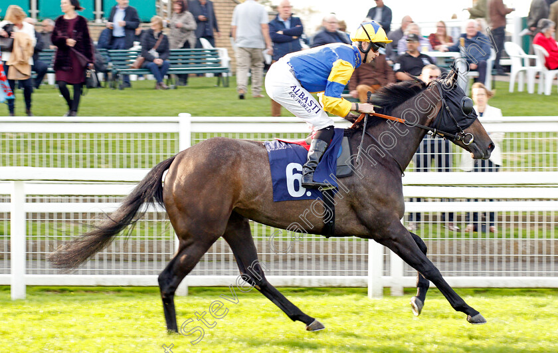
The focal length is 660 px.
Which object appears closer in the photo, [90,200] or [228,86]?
[90,200]

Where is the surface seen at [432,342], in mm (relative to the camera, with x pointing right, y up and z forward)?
(920, -993, 3928)

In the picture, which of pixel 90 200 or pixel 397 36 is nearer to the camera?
pixel 90 200

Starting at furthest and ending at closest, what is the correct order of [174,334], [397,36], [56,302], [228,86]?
[228,86] → [397,36] → [56,302] → [174,334]

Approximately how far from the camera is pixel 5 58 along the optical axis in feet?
28.1

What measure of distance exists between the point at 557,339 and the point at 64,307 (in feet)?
10.6

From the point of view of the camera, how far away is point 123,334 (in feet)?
13.1

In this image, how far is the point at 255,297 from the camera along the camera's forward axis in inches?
199

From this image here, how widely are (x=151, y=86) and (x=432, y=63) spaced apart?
6635 millimetres

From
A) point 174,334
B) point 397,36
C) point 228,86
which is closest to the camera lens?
point 174,334

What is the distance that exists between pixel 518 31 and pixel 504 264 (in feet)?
34.4

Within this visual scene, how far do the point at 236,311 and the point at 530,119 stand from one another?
266 centimetres

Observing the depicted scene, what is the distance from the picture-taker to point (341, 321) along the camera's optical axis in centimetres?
433

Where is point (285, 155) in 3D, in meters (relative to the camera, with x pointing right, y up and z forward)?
(0.04, 0.13, 4.05)

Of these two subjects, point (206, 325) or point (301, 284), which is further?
point (301, 284)

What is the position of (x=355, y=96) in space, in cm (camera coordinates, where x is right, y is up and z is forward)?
(91, 96, 782)

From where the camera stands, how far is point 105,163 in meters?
5.26

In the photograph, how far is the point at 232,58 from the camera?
17.4 meters

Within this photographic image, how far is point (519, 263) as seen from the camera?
5020 millimetres

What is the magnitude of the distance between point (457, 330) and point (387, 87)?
162 centimetres

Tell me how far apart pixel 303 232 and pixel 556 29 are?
9610 millimetres

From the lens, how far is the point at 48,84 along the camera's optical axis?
42.8 feet

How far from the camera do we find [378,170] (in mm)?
4109
